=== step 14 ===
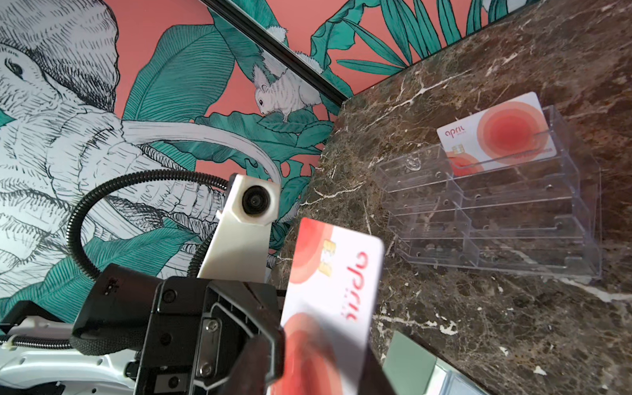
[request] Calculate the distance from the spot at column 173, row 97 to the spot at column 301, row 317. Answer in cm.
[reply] 75.9 cm
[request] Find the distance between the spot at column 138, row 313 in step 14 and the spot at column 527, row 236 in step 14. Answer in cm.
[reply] 37.3 cm
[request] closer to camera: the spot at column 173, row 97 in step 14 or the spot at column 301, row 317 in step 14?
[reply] the spot at column 301, row 317 in step 14
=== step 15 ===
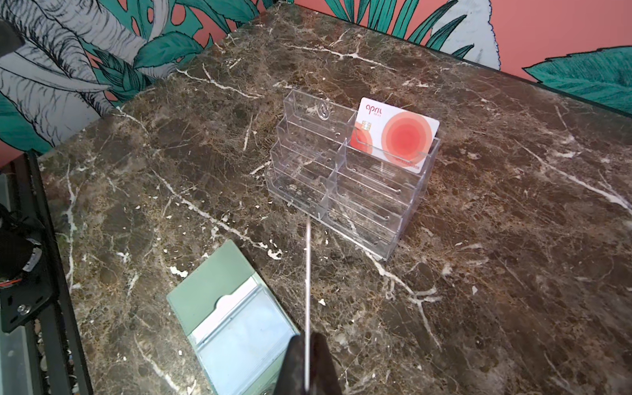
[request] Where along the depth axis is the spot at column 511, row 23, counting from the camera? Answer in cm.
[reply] 43.6 cm
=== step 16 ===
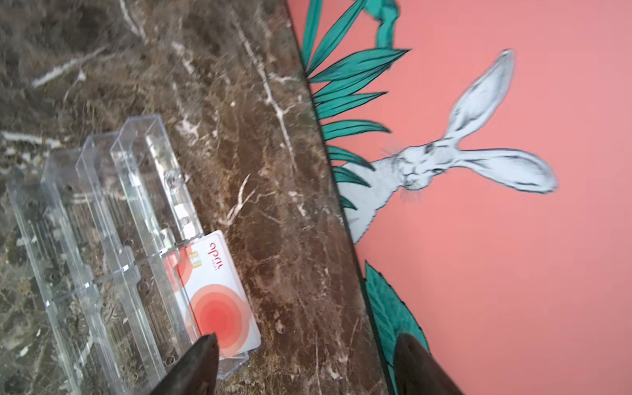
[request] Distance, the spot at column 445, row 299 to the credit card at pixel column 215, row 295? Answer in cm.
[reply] 34.1 cm
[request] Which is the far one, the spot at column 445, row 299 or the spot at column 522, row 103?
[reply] the spot at column 445, row 299
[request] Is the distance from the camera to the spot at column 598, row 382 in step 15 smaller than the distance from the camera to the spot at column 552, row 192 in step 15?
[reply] yep
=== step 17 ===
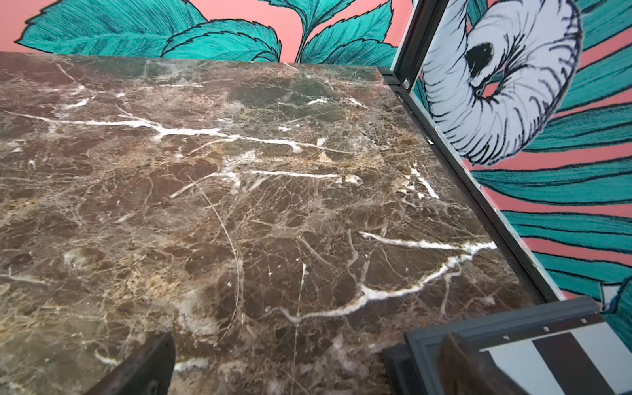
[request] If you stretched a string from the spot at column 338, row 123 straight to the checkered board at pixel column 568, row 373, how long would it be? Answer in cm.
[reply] 25.3 cm
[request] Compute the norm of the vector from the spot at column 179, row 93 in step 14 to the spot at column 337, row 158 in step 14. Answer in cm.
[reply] 45.7 cm
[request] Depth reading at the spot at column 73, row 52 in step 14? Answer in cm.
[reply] 59.4 cm
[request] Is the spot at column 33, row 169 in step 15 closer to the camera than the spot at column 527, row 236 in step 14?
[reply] nope
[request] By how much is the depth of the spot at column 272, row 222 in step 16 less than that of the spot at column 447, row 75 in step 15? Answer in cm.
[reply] 9.8 cm
